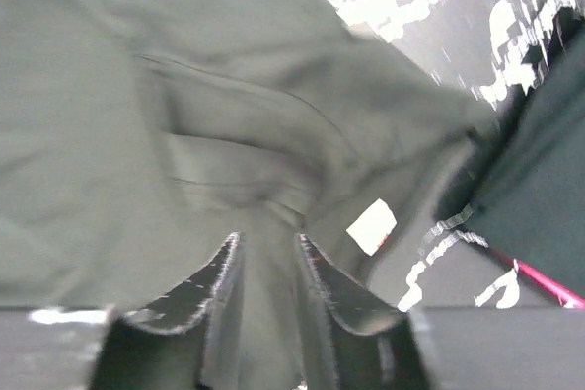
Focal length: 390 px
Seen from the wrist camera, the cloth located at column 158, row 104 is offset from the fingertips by 7 centimeters left.
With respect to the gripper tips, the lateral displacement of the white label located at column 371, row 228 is 7 centimeters right.
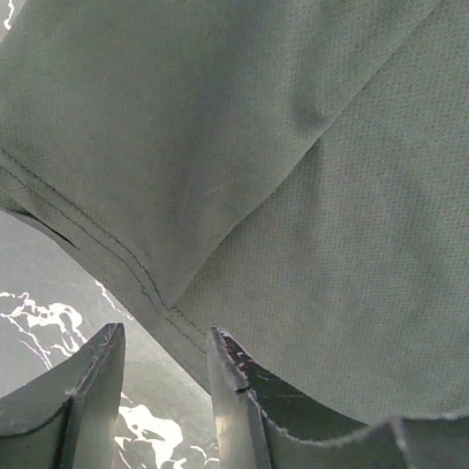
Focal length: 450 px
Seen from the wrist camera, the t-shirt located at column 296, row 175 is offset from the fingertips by 5 centimeters right.
